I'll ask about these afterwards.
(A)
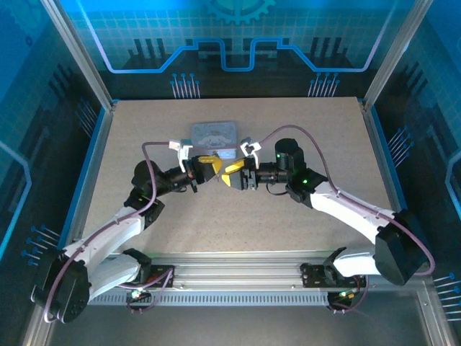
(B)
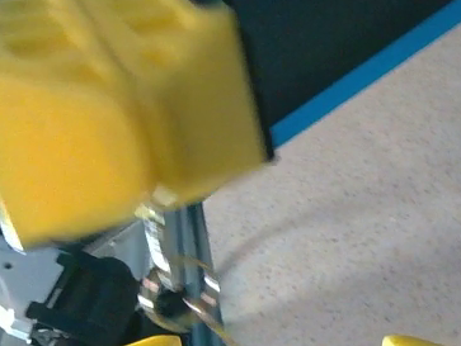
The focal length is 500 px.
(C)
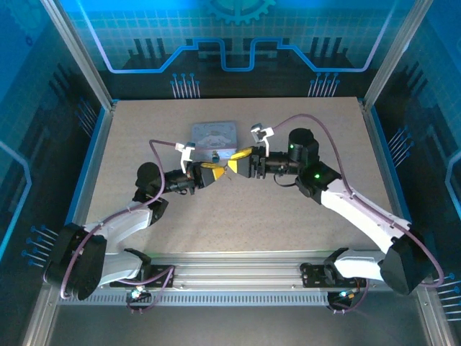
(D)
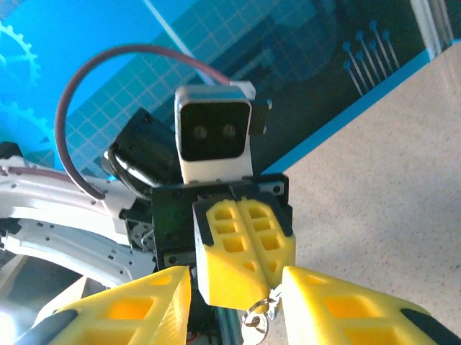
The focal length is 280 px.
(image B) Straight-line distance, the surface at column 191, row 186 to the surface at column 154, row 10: 0.039 m.
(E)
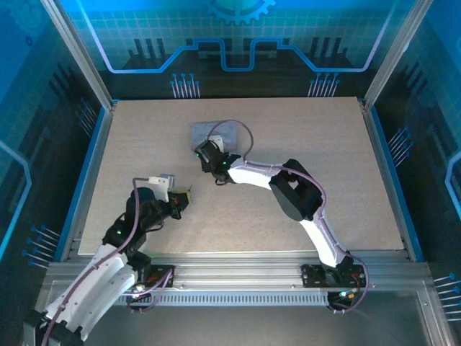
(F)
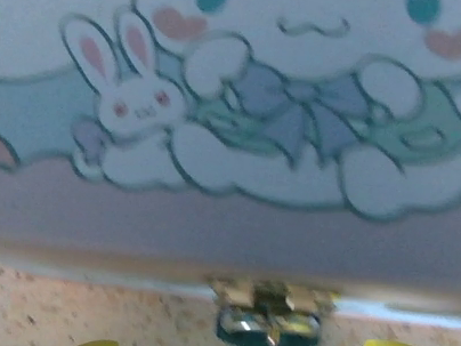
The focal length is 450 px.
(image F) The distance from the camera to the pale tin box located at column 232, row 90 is 0.070 m.
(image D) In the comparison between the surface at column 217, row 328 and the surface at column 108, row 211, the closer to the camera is the surface at column 108, row 211.
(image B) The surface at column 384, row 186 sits 0.482 m from the camera.
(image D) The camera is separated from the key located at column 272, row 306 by 0.122 m.
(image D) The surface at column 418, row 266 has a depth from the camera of 0.356 m.
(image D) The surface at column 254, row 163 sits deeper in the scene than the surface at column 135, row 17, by 0.195 m.
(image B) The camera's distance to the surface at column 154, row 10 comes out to 0.093 m.
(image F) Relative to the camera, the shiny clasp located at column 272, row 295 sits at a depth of 0.075 m.
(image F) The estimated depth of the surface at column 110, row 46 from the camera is 0.075 m.
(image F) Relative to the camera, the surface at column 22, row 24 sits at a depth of 0.078 m.
